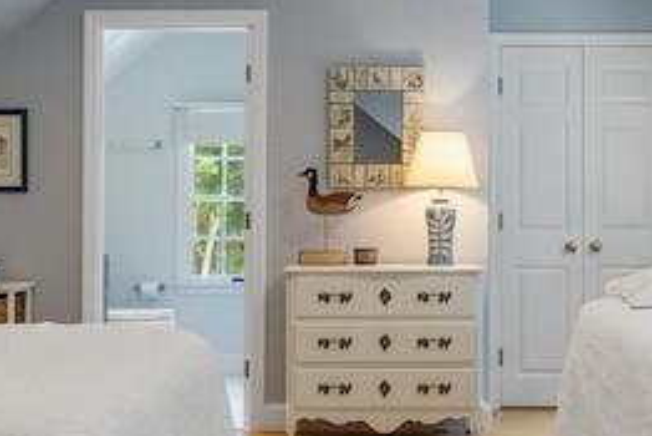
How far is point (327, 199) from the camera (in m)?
4.734
